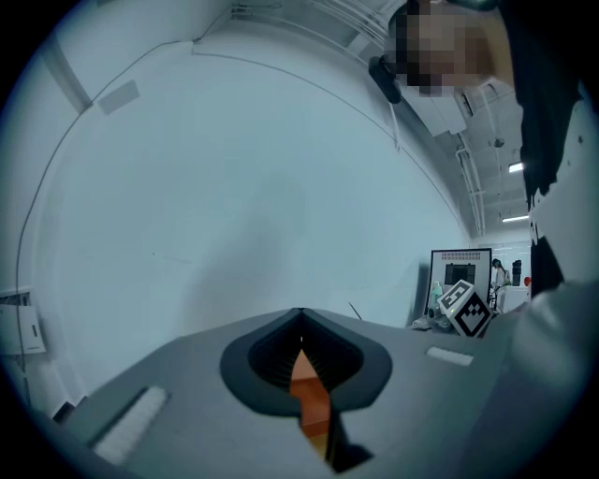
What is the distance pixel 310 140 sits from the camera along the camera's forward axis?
1.865 feet

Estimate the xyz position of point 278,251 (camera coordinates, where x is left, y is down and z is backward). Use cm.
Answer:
(7.0, 4.5, -47.0)

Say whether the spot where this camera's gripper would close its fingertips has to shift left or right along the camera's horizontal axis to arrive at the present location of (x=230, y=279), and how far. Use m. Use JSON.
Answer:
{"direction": "left", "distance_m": 0.219}

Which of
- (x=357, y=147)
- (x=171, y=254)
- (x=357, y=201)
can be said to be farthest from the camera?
(x=357, y=147)

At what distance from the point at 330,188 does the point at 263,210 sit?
309 mm

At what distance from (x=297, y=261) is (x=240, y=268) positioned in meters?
0.193

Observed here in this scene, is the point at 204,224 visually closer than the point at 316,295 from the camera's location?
Yes

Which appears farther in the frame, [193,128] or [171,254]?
[193,128]

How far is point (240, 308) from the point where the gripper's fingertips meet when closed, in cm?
39.0

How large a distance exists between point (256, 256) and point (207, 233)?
17.1 centimetres

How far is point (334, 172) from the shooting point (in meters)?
0.602

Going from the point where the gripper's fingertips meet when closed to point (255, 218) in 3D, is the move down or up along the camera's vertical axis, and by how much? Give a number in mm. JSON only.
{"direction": "up", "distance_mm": 117}

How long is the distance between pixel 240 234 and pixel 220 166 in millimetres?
248

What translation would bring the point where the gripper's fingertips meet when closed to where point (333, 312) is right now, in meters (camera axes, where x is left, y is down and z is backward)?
(-0.133, 0.251, -0.419)

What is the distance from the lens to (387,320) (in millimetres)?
667

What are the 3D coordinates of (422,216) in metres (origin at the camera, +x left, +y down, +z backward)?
(-1.037, -0.179, -0.959)

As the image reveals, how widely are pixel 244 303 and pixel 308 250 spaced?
28.3cm

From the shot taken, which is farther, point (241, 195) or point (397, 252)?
point (397, 252)

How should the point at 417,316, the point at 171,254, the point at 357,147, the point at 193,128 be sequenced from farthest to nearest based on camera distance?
the point at 417,316
the point at 357,147
the point at 193,128
the point at 171,254

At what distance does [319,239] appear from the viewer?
1.756 feet

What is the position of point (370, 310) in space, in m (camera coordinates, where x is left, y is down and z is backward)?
(-0.352, 0.360, -0.613)

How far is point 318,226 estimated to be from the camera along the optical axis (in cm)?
53.9

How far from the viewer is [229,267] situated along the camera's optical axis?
0.404 meters

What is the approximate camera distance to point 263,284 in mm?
438

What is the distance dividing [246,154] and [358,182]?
0.535 metres

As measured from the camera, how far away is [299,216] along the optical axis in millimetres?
513

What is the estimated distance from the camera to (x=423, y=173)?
1.126m
